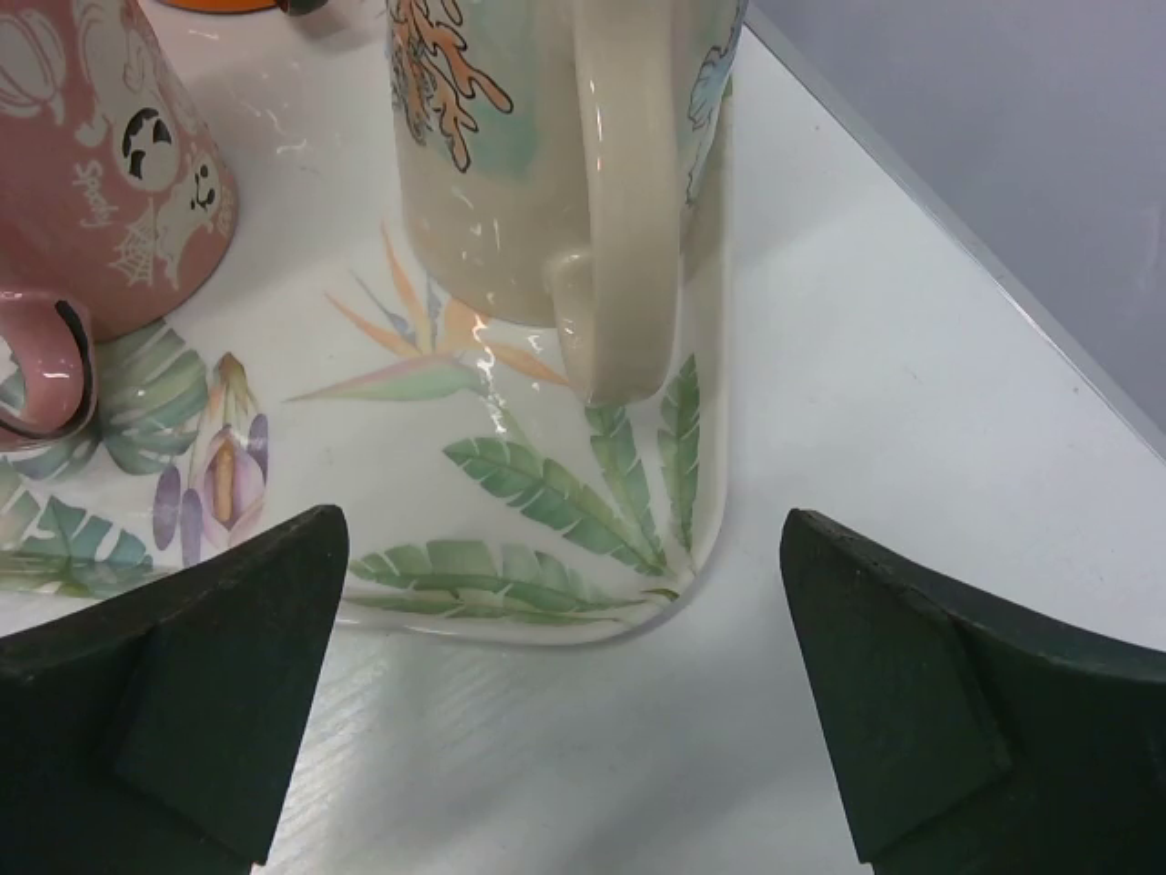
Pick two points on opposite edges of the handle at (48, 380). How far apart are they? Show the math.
Physical span ≈ 3.7 cm
Edges: (48, 294), (48, 442)
Apparent span = 442 - 294 = 148 px
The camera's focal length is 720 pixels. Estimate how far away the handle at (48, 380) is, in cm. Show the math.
Depth = focal length · physical span / apparent span = 720 · 3.7 / 148 = 18.0 cm
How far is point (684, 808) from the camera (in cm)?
17.1
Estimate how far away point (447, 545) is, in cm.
18.9
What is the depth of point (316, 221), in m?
0.23
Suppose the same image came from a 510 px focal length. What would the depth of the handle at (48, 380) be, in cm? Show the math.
Depth = focal length · physical span / apparent span = 510 · 3.7 / 148 = 12.8 cm
